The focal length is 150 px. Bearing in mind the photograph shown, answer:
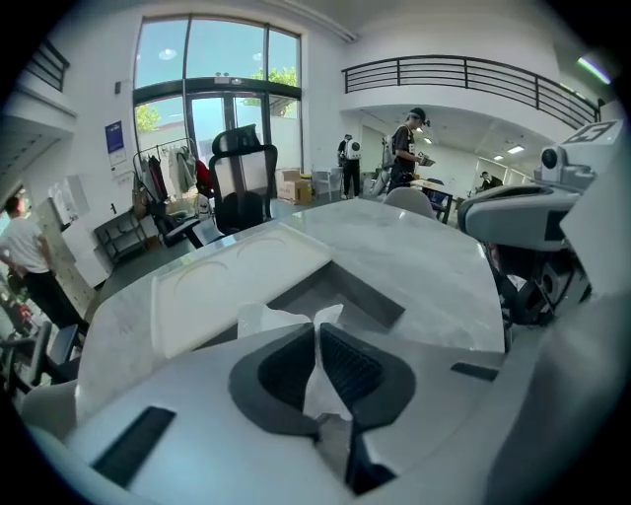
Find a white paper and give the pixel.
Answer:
[265, 318]

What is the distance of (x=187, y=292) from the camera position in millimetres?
152

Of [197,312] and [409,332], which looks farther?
[409,332]

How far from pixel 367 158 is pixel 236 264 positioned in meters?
6.072

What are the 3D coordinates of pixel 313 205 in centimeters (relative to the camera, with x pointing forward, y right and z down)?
(299.5, -5.8, -97.6)

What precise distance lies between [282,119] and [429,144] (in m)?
4.649

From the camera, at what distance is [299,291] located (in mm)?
205

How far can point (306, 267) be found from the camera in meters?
0.200

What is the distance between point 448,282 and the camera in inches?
10.32

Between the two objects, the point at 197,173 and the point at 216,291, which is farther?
the point at 197,173

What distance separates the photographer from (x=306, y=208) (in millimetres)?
2833

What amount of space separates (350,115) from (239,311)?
547.1 cm

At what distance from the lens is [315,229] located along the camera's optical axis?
0.458 meters

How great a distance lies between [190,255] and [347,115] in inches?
206.39

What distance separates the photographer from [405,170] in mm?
1431

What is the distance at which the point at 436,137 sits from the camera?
328.9 cm

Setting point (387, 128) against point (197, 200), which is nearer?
point (197, 200)

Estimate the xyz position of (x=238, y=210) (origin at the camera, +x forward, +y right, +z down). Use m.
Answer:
(0.923, -0.525, -0.286)
